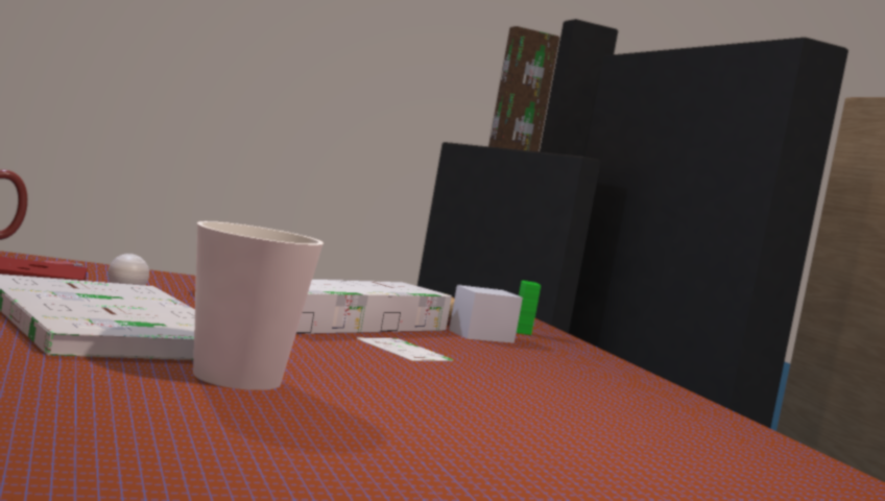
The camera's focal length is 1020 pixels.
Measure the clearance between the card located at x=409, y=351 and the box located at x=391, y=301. ~2.2 cm
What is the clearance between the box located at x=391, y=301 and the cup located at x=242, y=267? ~17.1 cm
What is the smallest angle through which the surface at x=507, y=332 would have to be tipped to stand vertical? ~0°
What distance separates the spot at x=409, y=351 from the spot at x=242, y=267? ~30.5 cm
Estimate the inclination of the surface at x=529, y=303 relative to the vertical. ~0°
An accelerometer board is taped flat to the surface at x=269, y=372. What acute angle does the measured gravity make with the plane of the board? ~7°
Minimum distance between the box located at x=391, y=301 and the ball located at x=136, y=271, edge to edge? ~10.2 cm
